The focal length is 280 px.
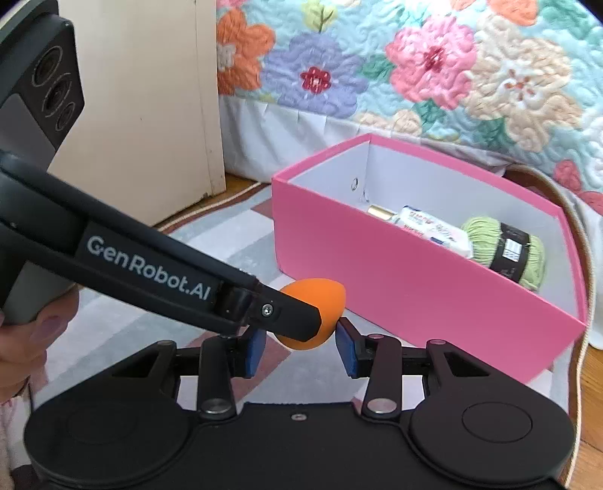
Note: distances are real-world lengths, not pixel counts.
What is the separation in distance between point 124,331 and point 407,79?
0.489 metres

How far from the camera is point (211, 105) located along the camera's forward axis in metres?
0.354

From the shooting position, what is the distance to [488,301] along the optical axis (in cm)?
16.1

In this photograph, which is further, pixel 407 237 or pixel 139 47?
pixel 139 47

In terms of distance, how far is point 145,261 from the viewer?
0.059 meters

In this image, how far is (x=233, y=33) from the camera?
0.331 meters

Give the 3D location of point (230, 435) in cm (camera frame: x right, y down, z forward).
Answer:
(-1.4, 3.6, 4.9)

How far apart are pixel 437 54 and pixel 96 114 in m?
0.446

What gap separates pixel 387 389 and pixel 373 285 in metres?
0.169

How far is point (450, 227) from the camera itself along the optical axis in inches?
10.22

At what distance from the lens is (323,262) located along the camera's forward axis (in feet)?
0.826

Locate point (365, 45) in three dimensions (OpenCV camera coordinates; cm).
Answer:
(10.1, -32.8, 32.5)

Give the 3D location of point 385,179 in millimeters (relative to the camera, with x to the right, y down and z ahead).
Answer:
(124, -118, 379)

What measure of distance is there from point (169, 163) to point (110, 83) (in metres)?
0.148

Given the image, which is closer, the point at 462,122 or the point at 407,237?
the point at 407,237

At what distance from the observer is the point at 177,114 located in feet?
1.043

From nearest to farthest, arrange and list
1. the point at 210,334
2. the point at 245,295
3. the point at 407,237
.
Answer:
the point at 245,295
the point at 407,237
the point at 210,334

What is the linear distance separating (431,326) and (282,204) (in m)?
0.165

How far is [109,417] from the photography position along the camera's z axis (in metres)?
0.045

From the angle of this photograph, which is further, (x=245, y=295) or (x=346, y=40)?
(x=346, y=40)

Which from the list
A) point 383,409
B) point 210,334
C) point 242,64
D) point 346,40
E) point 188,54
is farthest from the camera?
point 242,64

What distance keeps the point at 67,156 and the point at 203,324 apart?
0.310 m

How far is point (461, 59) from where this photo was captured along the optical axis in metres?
0.243
